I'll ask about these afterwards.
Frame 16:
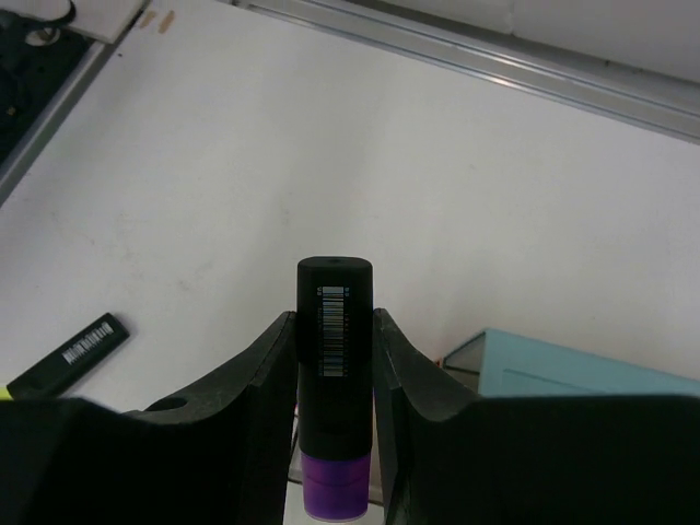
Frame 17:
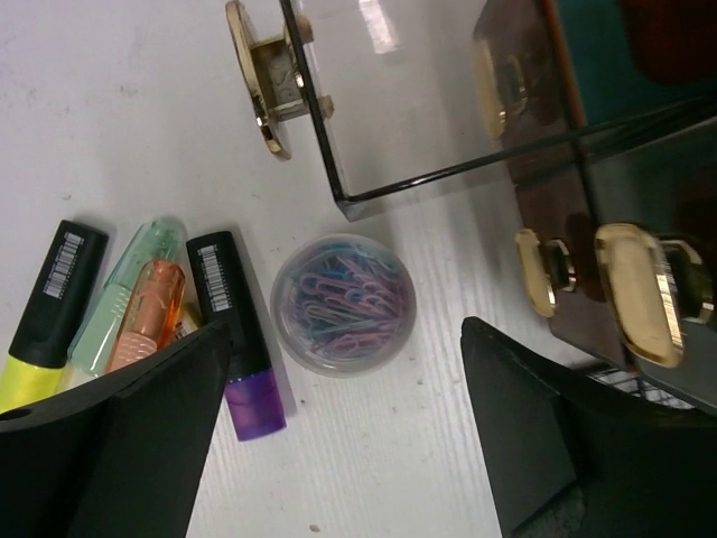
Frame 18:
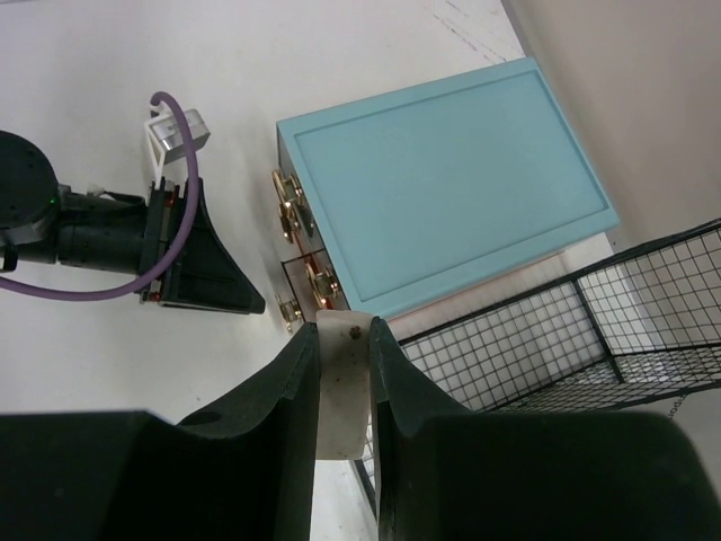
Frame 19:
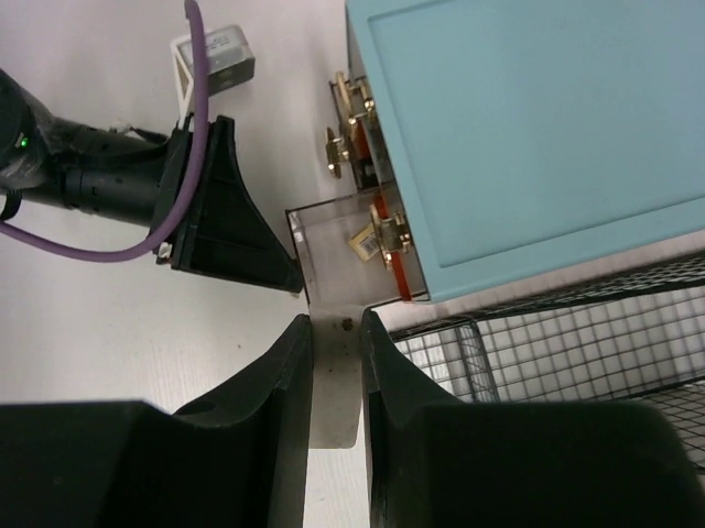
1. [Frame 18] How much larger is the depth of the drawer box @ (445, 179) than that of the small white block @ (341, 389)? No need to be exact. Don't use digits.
Two hundred eleven millimetres
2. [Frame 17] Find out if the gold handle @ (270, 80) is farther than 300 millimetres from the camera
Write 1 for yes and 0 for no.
0
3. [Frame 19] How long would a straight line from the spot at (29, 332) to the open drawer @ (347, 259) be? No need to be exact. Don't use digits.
Two hundred sixty-eight millimetres
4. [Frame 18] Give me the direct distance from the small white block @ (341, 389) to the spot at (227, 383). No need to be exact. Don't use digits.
Three hundred twenty-one millimetres
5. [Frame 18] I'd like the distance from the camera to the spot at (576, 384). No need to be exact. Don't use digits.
Four hundred forty-two millimetres
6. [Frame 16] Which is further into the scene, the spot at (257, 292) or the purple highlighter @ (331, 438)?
The spot at (257, 292)
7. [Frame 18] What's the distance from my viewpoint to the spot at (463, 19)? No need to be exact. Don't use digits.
Five hundred sixty-two millimetres
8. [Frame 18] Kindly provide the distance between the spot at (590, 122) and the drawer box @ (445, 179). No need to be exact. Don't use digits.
Two hundred ninety-five millimetres
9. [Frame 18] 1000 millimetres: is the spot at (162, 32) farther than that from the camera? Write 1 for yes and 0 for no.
0
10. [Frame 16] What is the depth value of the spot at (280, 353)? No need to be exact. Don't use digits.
One hundred four millimetres
